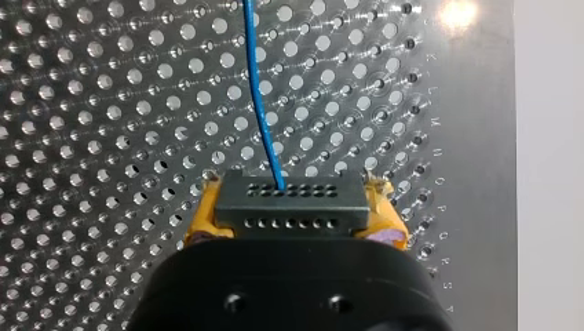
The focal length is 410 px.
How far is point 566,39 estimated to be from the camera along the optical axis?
249 mm

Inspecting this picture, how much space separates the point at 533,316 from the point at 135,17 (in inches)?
13.58

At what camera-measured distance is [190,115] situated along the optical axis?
0.892 feet

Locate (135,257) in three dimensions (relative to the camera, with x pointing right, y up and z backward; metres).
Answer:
(-0.114, -0.064, -0.303)

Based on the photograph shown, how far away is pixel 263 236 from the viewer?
12.1 centimetres

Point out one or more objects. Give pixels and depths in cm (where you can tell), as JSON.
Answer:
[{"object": "black connector", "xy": [288, 206], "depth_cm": 11.7}, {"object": "blue cable", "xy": [255, 88]}]

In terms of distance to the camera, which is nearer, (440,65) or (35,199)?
(440,65)

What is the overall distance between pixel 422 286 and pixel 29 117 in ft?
0.933

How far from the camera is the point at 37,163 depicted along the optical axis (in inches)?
11.18

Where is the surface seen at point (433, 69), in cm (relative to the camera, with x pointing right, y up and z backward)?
(8.8, 6.2, -25.4)

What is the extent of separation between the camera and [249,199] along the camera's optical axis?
12.0cm

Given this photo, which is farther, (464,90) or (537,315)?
(537,315)

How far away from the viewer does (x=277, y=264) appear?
0.081 meters

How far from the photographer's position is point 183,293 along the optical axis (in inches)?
2.91

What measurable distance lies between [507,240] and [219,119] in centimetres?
21.3

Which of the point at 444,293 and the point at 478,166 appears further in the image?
the point at 444,293

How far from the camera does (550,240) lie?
0.289 meters

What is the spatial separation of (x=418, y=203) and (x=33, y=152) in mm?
264
